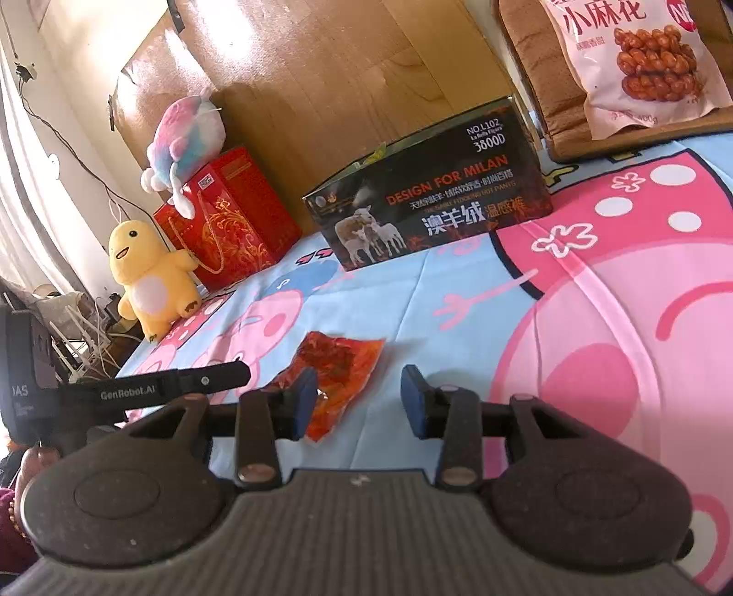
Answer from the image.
What's farther from the viewpoint: the spot at [395, 45] or the spot at [399, 116]?
A) the spot at [395, 45] B) the spot at [399, 116]

B

In this image, which is closer: the spot at [293, 31] or the spot at [184, 224]?
A) the spot at [184, 224] B) the spot at [293, 31]

B

farther from camera: the spot at [325, 460] or the spot at [220, 569]?
A) the spot at [325, 460] B) the spot at [220, 569]

A

Say the depth of the spot at [163, 118].
A) 43 centimetres B) 27 centimetres

A

